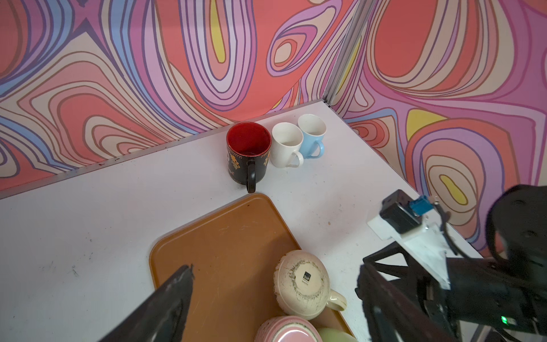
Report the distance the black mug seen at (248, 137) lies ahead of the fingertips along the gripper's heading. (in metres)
I'd say 0.413 metres.
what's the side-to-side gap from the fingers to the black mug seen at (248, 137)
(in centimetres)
Best guess: 6.4 centimetres to the left.
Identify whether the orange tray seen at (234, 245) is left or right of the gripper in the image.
Confirmed: left.
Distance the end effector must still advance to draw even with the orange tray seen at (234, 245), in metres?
It's 0.235 metres.
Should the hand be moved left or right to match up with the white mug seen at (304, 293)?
Confirmed: right.
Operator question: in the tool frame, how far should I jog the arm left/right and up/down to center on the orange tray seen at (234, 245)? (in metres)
It's 0.082 metres to the left and 0.231 metres down.
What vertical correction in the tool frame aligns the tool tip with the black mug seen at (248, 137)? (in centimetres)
The gripper's vertical error to the black mug seen at (248, 137), expressed in its own frame, is 6.6 centimetres down.
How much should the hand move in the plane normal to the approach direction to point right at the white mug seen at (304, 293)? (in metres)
The in-plane displacement from the gripper axis to the white mug seen at (304, 293) amounts to 0.049 metres to the right and 0.211 metres down.
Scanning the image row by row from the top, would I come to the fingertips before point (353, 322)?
Yes.
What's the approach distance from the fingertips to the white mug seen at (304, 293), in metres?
Something like 0.123 metres.
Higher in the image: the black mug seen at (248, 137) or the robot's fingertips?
In the image, the black mug seen at (248, 137) appears higher than the robot's fingertips.
